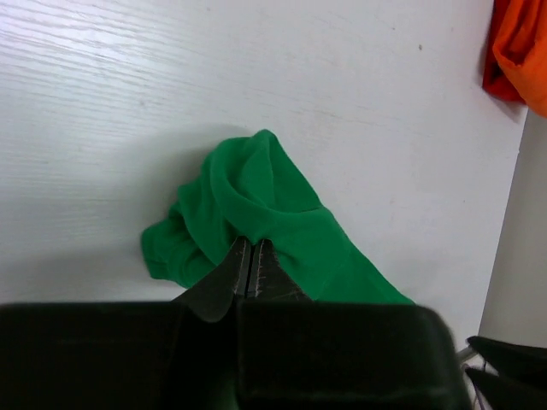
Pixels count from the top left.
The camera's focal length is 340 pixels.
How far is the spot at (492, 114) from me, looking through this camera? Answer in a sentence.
Seen from the camera, the spot at (492, 114) lies at a depth of 0.530 m.
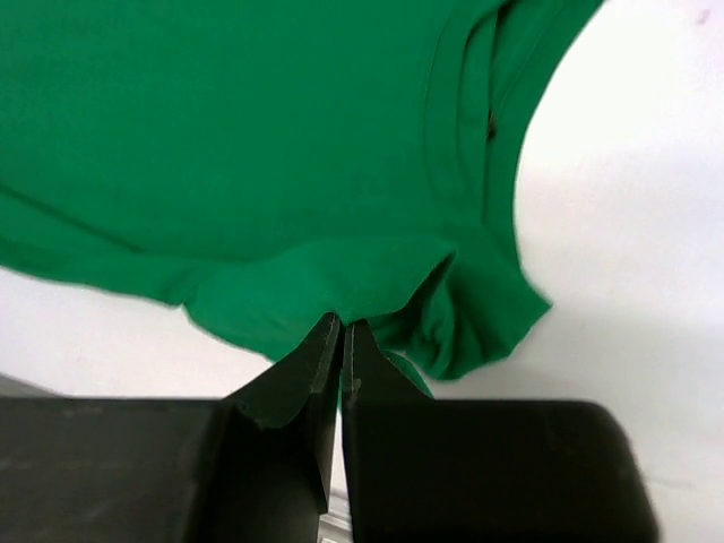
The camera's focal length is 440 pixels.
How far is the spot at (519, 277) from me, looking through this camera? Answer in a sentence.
Seen from the camera, the spot at (519, 277) lies at a depth of 0.232 m.
